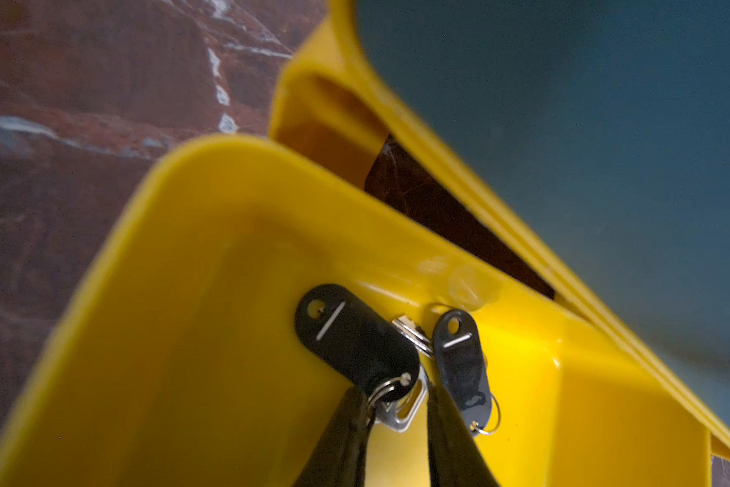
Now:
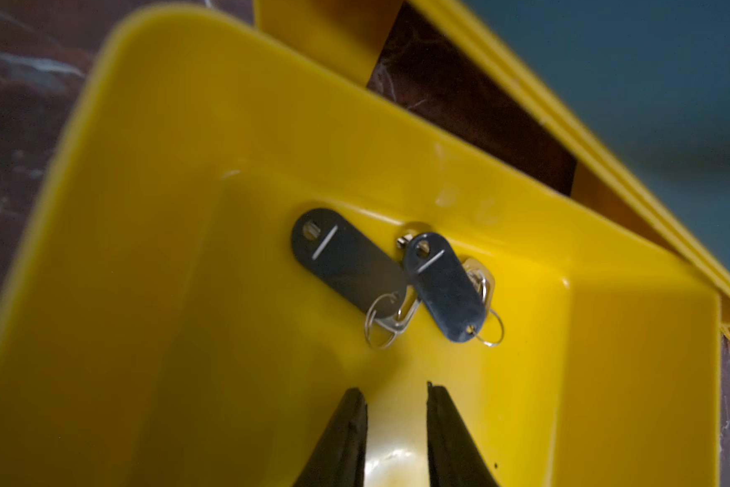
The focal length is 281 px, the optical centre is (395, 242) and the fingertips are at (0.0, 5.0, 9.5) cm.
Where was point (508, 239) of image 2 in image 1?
[504, 319]
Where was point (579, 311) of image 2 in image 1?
[568, 393]
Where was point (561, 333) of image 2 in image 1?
[552, 416]
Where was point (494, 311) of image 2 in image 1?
[494, 396]
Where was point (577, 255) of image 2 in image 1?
[568, 341]
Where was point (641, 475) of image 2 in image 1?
out of view
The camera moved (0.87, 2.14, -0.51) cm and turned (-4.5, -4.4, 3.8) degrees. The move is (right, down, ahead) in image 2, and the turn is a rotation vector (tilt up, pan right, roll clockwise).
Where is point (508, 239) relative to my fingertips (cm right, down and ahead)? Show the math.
Match in image 1: (504, 319)
Lens distortion: small, but non-square pixels can throw off triangulation
Estimated depth: about 12.3 cm
Right of the camera = (x - centre x) * depth / focal length = (508 - 395) * 12.3 / 281 = 4.9 cm
Down from the camera = (y - centre y) * depth / focal length = (239 - 242) * 12.3 / 281 = -0.1 cm
From the fingertips = (right, down, depth) - fingertips = (4.9, -0.1, 12.3) - (0.0, 5.0, 9.5) = (4.9, -5.1, 2.8) cm
Is that point where the fingertips would close? no
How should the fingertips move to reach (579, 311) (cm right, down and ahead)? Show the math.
Match in image 1: (568, 393)
Lens distortion: small, but non-square pixels can throw off triangulation
Estimated depth: about 15.3 cm
Right of the camera: about 10.0 cm
Down from the camera: about 3.5 cm
From the fingertips = (right, down, depth) - fingertips = (10.0, 3.5, 15.3) - (0.0, 5.0, 9.5) = (10.0, -1.5, 5.8) cm
Is that point where the fingertips would close? no
